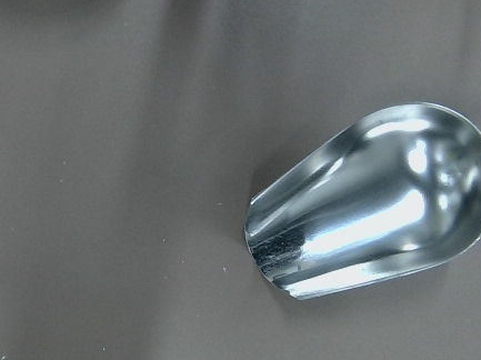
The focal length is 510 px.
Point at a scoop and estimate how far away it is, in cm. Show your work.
Pixel: (397, 196)
Opposite edges: (382, 109), (423, 269)
Span in pixels = √((423 - 382)² + (269 - 109)²) = 165 px
True span ≈ 9.8 cm
Depth = focal length · true span / span in pixels = 510 · 9.8 / 165 = 30.3 cm
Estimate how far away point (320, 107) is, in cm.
33.9
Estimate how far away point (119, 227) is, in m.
0.335
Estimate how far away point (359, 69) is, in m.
0.340
